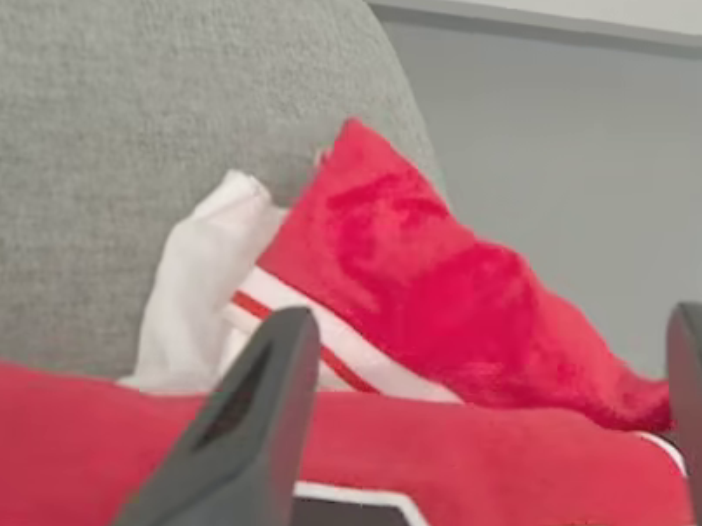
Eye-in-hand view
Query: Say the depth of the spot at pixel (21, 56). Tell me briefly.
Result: From where the picture was taken, the spot at pixel (21, 56) is about 28.8 cm away.
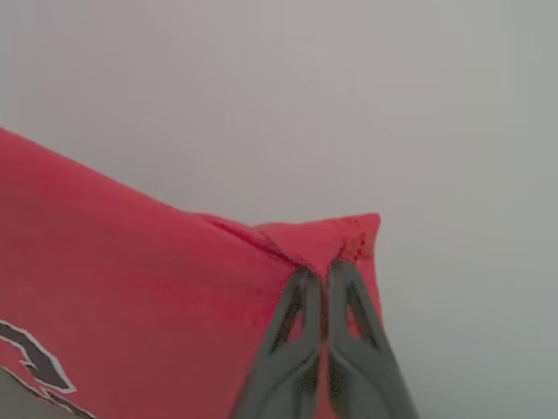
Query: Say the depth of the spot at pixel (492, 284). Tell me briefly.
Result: From where the picture was taken, the spot at pixel (492, 284) is about 34.2 cm away.
